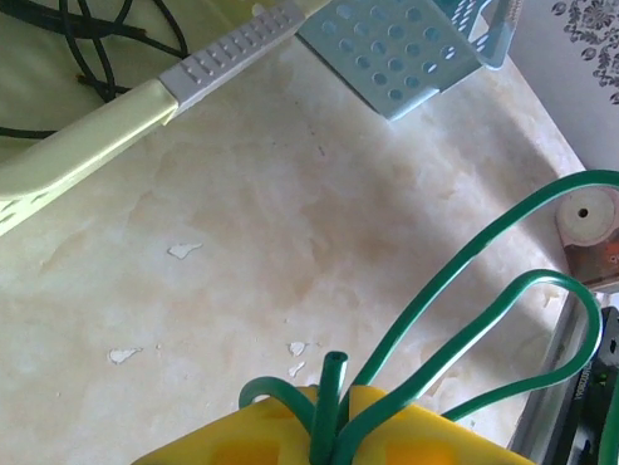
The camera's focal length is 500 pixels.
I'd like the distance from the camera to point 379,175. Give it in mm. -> It's 322 millimeters away.
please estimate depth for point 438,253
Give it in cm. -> Maybe 32.8 centimeters.
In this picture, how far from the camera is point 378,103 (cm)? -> The depth is 33.6 centimeters.
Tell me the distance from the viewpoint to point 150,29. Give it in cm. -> 25.4 centimeters or so.
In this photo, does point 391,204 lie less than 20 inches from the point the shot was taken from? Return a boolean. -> true
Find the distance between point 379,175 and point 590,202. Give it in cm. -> I'd say 21.3 centimeters.
